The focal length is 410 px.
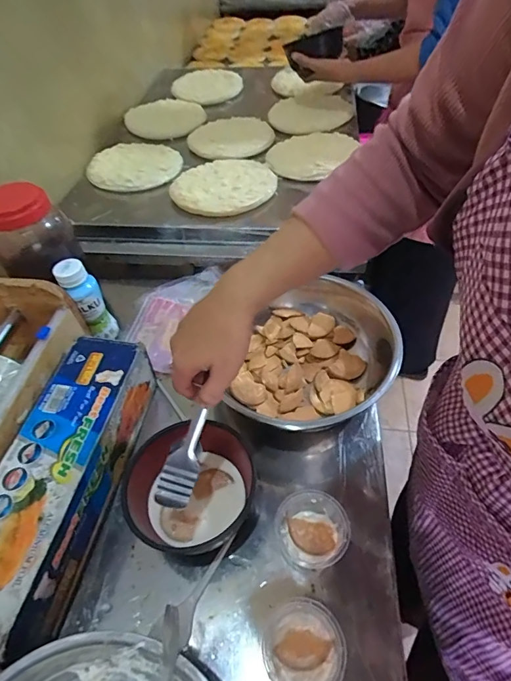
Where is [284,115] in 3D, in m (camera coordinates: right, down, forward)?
(0.074, -0.584, 1.069)

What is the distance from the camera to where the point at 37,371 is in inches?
20.27

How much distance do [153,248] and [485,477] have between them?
2.154 feet

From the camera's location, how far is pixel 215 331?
0.352 m

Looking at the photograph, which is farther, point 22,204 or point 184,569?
point 22,204

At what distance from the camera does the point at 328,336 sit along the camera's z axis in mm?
635

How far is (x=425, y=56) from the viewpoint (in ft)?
2.663

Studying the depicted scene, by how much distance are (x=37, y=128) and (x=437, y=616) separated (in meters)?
1.268

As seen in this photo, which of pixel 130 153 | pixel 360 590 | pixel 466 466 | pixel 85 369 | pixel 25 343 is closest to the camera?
pixel 466 466

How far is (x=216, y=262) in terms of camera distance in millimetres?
760

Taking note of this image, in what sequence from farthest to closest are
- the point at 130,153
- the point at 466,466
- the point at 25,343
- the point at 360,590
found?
the point at 130,153
the point at 25,343
the point at 360,590
the point at 466,466

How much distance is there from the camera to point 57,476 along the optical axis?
429 mm

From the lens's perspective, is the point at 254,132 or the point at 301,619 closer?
the point at 301,619

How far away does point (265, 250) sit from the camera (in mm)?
357

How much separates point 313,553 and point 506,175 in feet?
1.273

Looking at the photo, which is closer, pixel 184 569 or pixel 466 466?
pixel 466 466

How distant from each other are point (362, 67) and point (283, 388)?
0.802 metres

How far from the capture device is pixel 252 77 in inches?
52.31

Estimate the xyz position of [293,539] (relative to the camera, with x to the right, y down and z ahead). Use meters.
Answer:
(0.041, 0.214, 0.442)

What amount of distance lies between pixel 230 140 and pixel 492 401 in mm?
954

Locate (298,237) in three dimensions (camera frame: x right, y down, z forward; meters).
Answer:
(0.036, -0.087, 0.347)

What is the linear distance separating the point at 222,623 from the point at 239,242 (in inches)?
23.06

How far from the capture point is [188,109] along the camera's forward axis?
3.874ft
